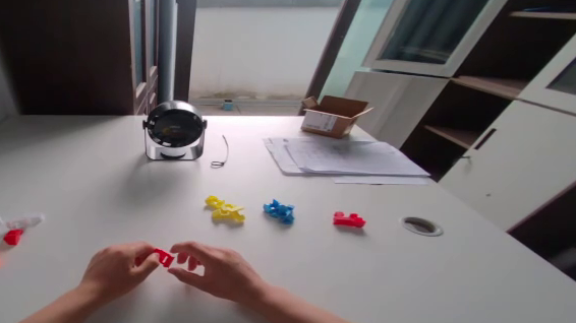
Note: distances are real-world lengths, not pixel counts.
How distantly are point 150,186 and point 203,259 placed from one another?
1.111 feet

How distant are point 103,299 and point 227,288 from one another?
0.165 metres

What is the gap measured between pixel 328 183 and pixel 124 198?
463 mm

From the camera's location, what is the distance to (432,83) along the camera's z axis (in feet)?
7.095

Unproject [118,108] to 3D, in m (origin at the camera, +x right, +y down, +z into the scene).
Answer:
(-0.563, -0.264, 1.031)

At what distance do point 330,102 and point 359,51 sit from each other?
1.319m

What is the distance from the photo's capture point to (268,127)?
111.5cm

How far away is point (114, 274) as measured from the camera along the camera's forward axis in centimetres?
34.8

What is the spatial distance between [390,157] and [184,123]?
22.03 inches

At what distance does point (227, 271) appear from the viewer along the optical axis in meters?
0.405

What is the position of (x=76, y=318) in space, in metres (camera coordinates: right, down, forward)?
(-0.235, 0.249, 0.295)

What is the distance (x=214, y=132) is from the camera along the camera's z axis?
102.9 centimetres

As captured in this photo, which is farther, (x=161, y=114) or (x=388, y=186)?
(x=388, y=186)

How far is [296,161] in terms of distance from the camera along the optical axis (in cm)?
89.9

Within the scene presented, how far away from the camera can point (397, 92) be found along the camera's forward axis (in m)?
2.216

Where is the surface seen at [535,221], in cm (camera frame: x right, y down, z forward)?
(95.3, 35.6, 181.2)

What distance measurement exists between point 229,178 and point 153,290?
40.7 cm

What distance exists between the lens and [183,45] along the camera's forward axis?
1911 mm

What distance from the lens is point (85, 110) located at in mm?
1000
